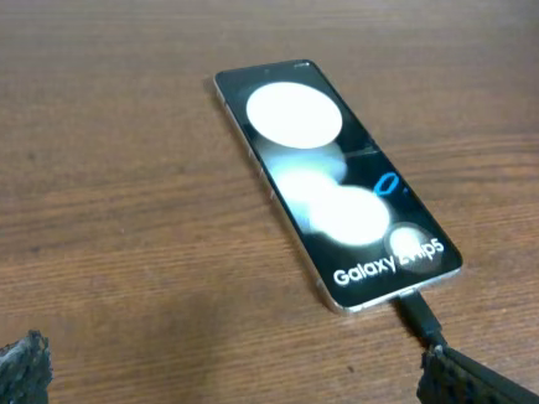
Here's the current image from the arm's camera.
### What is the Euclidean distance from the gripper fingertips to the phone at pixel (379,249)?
11.6 cm away.

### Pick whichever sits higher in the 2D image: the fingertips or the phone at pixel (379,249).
In the 2D image, the phone at pixel (379,249) appears higher than the fingertips.

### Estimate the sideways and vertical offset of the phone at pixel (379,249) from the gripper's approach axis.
Move the gripper 6.5 cm to the right and 2.2 cm down.

